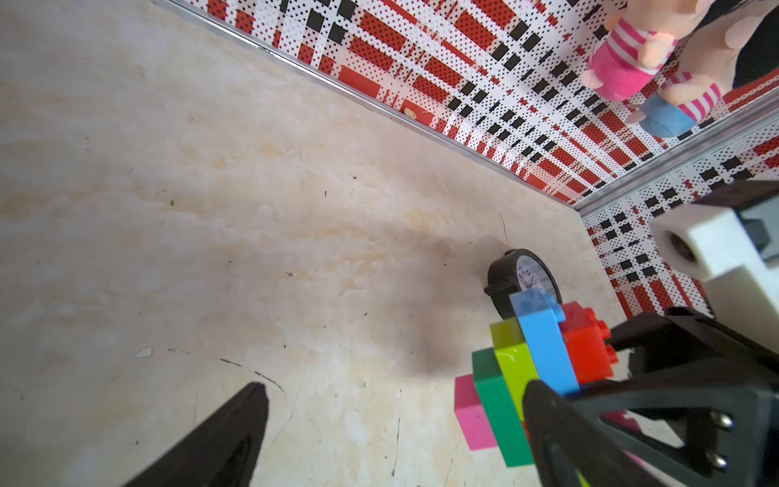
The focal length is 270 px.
> Left or right: which lateral move takes the gripper away from the pink two-by-two block at (469, 410)?
left
> The red block at (585, 332) left or right of gripper?
right
> Quick question: up or down in the image to get the gripper closer to the pink two-by-two block at (469, 410)?
down
> Judging by the image, which way, down or up, should the pink two-by-two block at (469, 410) go to reach the red block at (585, 332)?
up
